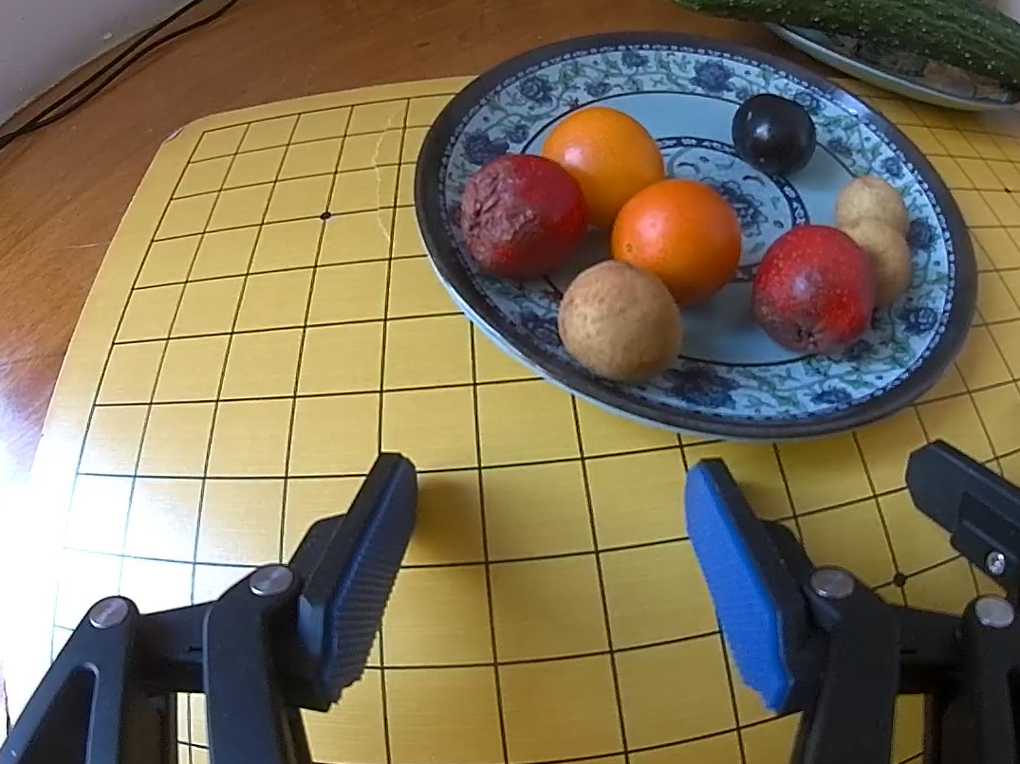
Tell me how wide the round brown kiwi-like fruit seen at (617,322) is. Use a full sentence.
A gripper closing on the round brown kiwi-like fruit seen at (617,322) needs an opening of about 0.026 metres.
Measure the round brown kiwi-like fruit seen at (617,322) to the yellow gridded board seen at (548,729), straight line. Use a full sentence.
From the round brown kiwi-like fruit seen at (617,322) to the yellow gridded board seen at (548,729) it is 0.084 metres.
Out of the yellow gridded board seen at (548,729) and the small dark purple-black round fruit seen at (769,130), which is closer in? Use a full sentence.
Comparing the yellow gridded board seen at (548,729) and the small dark purple-black round fruit seen at (769,130), the smaller distance from the camera belongs to the yellow gridded board.
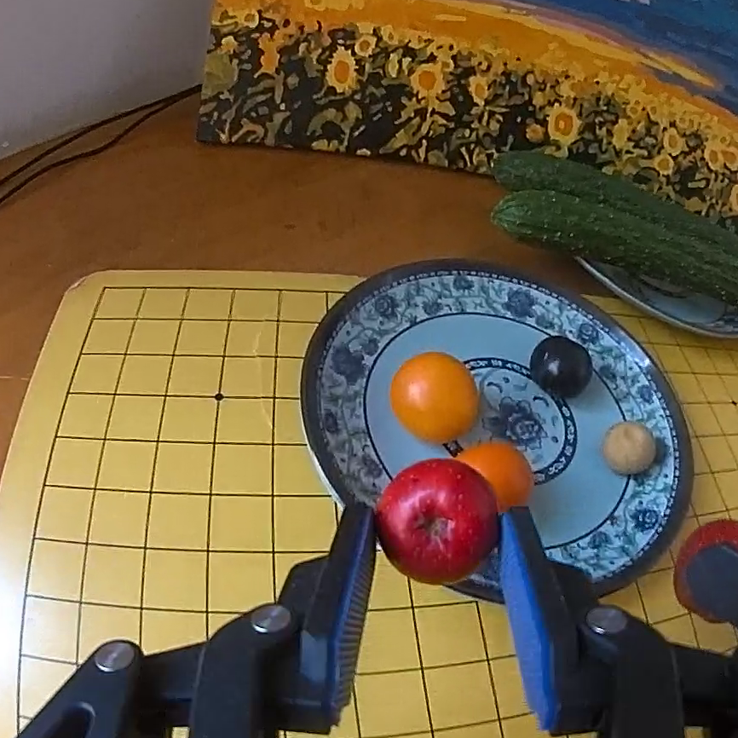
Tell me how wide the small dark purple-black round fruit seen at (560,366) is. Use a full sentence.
A gripper closing on the small dark purple-black round fruit seen at (560,366) needs an opening of about 0.029 metres.
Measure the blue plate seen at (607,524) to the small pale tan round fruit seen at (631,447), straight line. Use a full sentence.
From the blue plate seen at (607,524) to the small pale tan round fruit seen at (631,447) it is 0.034 metres.
